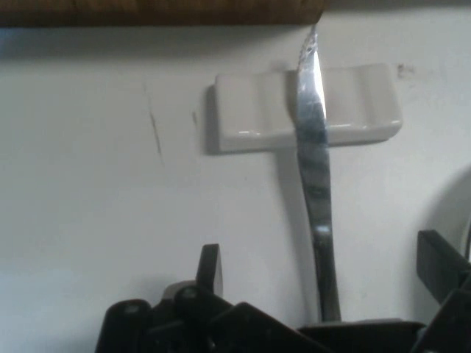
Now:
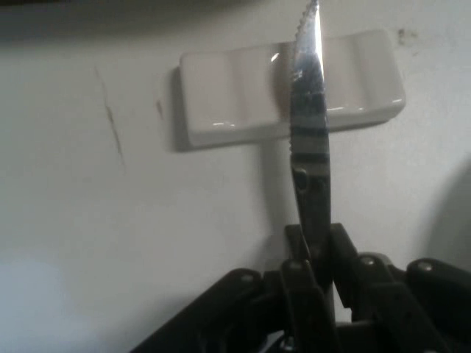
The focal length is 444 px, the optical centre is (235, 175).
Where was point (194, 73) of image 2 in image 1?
[227, 90]
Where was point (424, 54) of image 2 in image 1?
[420, 86]
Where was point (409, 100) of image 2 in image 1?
[405, 123]
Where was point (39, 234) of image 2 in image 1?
[88, 217]
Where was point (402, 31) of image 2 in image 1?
[401, 66]
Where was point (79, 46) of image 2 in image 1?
[131, 64]
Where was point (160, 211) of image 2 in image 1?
[191, 204]
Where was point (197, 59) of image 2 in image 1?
[230, 79]
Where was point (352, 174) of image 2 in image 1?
[355, 183]
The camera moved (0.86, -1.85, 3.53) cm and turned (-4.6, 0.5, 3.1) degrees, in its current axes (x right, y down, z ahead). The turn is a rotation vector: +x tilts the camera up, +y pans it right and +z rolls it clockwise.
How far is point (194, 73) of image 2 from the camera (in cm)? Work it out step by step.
In image 1: (227, 90)
Lens distortion: small
With the camera's turn undone = (227, 90) rotated by (4.6, -0.5, -3.1) degrees = (217, 53)
Shift in x = 217 - 194 = 23 px
Pixels from centre = 217 - 235 = -18 px
Depth = (focal length * move right - pixels from centre * move ahead) / shift = (444 * 0.86 - (-18) * 3.53) / 23 = (381.84 - (-63.54)) / 23 = 445.38 / 23 = 19.4 cm
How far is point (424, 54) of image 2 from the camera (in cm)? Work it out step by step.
In image 1: (420, 86)
Lens distortion: small
With the camera's turn undone = (420, 86) rotated by (4.6, -0.5, -3.1) degrees = (413, 39)
Shift in y = 39 - 54 = -15 px
Pixels from centre = 39 - 175 = -136 px
Depth = (focal length * move down - pixels from centre * move ahead) / shift = (444 * (-1.85) - (-136) * 3.53) / (-15) = (-821.4 - (-480.08)) / (-15) = -341.32 / (-15) = 22.8 cm
